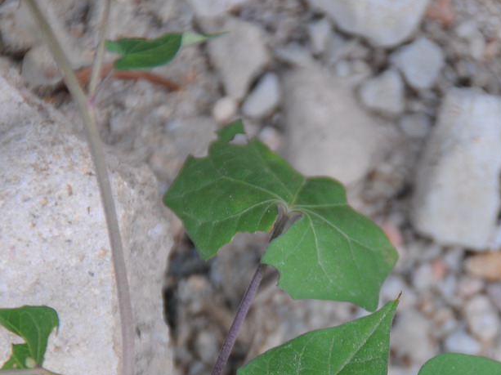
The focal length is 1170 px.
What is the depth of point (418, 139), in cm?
35.9
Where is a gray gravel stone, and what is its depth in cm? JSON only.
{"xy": [462, 169], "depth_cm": 34.7}
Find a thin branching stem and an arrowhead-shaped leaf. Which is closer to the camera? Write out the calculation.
Thin branching stem: pixel (115, 243), depth: about 25.7 cm
Arrowhead-shaped leaf: pixel (254, 207), depth: about 29.9 cm
Compare the depths: 25.7 < 29.9
Closer: thin branching stem
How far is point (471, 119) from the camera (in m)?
0.350
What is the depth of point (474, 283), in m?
0.351
